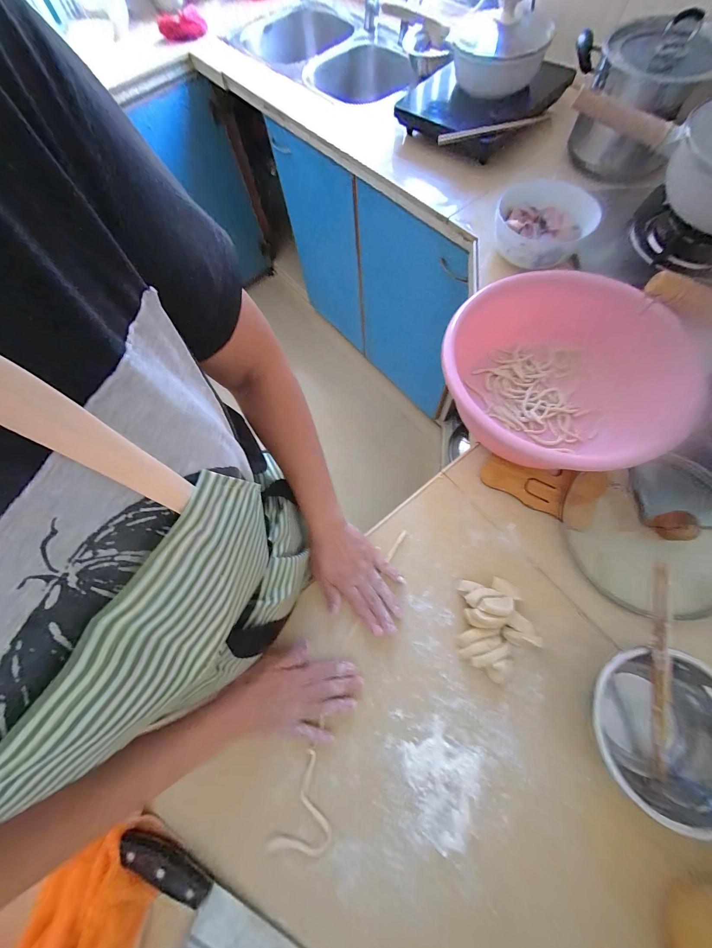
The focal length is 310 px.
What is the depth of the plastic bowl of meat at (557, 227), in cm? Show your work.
Opposite edges: (495, 219), (601, 219)
Physical size ≈ 19.8 cm
Size in the image = 601 - 495 = 106 px
Depth = focal length × physical size / size in the image = 310 × 19.8 / 106 = 57.9 cm
